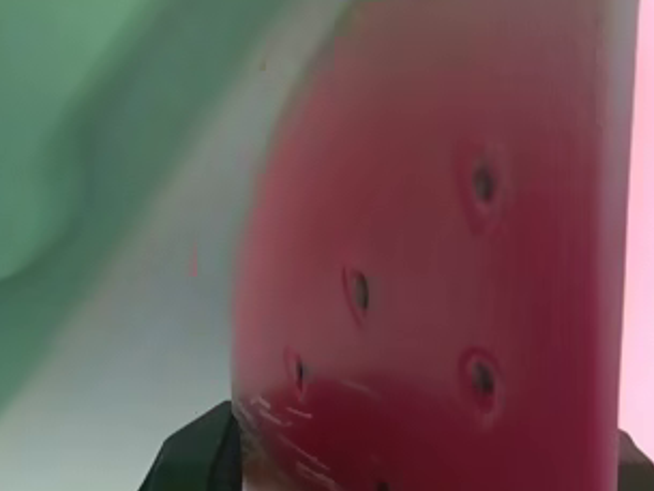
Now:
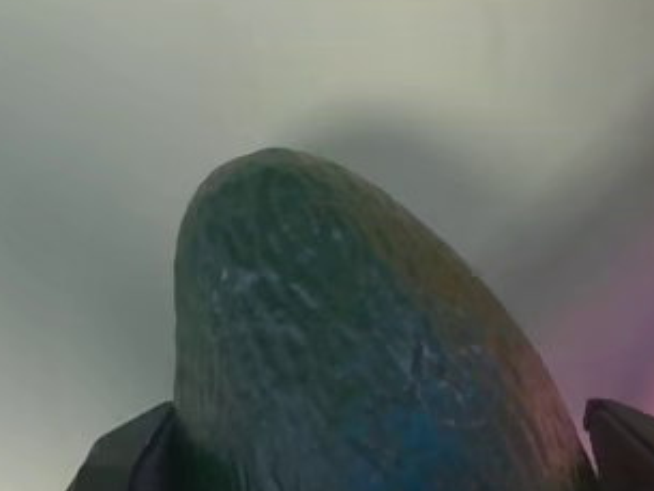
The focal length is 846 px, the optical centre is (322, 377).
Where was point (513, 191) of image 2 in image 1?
[109, 4]
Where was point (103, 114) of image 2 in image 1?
out of view
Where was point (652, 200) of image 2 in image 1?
out of view
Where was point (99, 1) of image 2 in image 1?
out of view
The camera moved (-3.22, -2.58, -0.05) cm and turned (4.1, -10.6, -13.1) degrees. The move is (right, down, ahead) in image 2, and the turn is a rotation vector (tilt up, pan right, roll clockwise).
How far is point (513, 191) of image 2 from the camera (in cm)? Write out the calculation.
In image 1: (109, 4)
Lens distortion: small
Corrected for the turn = (109, 4) rotated by (-4.1, 10.6, 13.1) degrees = (350, 61)
Parallax in x = 350 - 513 = -163 px
Pixels from centre = 350 - 322 = 28 px
Depth = (focal length * move right - pixels from centre * move ahead) / parallax = (846 * (-3.22) - 28 * (-0.05)) / (-163) = (-2724.12 - (-1.4)) / (-163) = -2722.72 / (-163) = 16.7 cm
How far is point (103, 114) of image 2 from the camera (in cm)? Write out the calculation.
In image 1: out of view, so can't triangulate
Depth: about 14.8 cm
